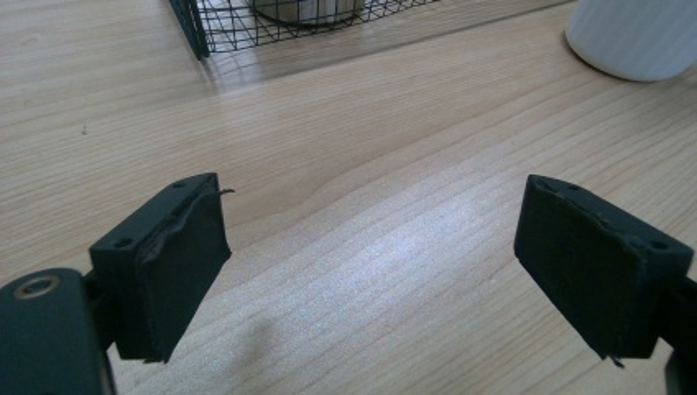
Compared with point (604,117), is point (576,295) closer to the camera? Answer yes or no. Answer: yes
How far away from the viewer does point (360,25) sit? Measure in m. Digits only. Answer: 0.249
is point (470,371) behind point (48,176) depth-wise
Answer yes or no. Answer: no
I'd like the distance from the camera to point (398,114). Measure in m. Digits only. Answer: 0.202
